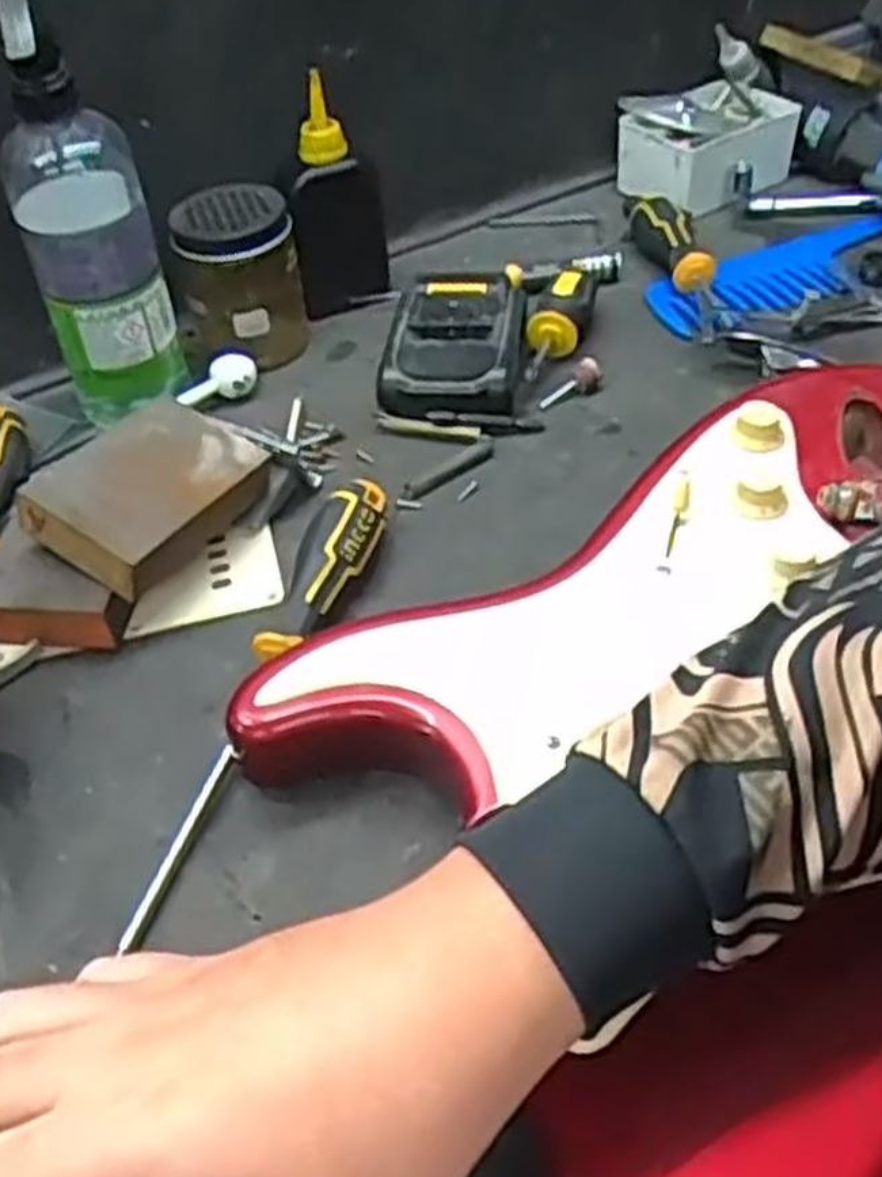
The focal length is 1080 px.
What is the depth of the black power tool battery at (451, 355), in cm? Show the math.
Endpoints: (383, 350), (525, 349)
True size ~ 7.9 cm
Size in the image = sqrt((525 - 383)**2 + (350 - 349)**2) = 142 px
Depth = focal length * true size / size in the image = 1080 * 7.9 / 142 = 60.1 cm
